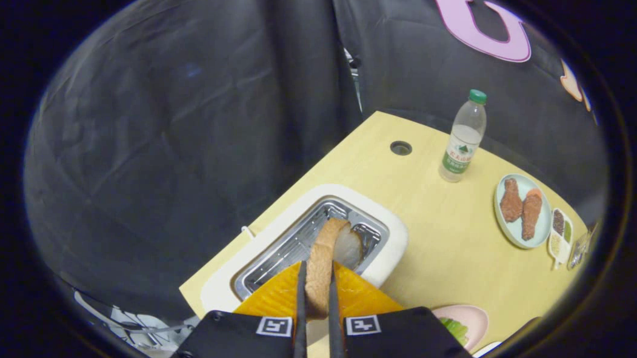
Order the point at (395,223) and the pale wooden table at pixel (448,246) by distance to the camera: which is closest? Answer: The point at (395,223)
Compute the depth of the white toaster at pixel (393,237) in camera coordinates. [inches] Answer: 5.9in
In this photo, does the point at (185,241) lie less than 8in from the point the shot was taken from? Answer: No
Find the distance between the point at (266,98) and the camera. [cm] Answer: 47.2cm
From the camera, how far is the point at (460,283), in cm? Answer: 22.3cm
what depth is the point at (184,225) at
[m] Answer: 0.470m
